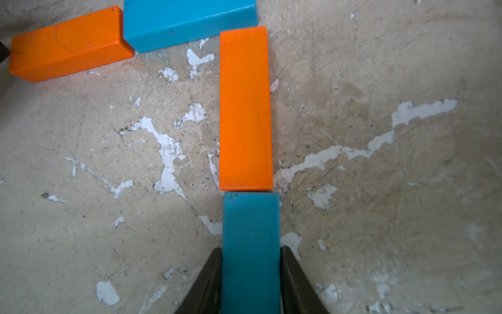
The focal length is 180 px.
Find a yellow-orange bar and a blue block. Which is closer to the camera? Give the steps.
Yellow-orange bar: at (74, 46), depth: about 12.2 cm
Blue block: at (250, 245), depth: about 8.6 cm
Compare the depths: 8.6 < 12.2
Closer to the camera: blue block
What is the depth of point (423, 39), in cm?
10.5
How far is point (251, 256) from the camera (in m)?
0.086
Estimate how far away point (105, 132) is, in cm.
12.6
